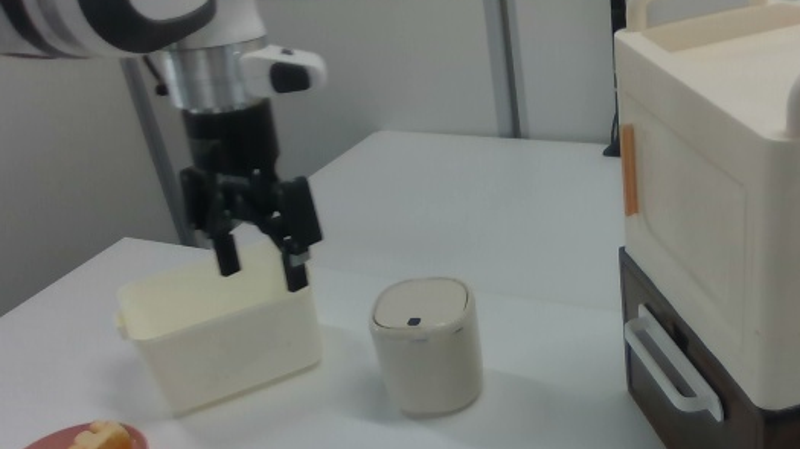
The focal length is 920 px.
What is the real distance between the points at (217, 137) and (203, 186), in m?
0.095
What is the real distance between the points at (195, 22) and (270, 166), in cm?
13.9
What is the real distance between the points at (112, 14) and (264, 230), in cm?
22.2
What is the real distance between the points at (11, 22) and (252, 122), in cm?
18.7
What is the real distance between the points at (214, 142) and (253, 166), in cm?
3.7
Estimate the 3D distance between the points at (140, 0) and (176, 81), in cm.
10.6
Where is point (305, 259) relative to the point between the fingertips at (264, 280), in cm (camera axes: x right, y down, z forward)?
4.6, -1.6, -4.0
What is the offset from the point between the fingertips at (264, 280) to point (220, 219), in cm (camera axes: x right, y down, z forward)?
-3.5, -5.4, -2.1
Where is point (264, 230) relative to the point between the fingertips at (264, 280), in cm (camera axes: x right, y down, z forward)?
1.4, -4.0, -5.8
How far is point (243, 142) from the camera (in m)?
0.776
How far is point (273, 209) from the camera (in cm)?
82.2
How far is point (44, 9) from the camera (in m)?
0.654
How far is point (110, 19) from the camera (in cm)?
64.3
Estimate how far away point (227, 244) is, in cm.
87.9
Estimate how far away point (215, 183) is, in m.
0.830
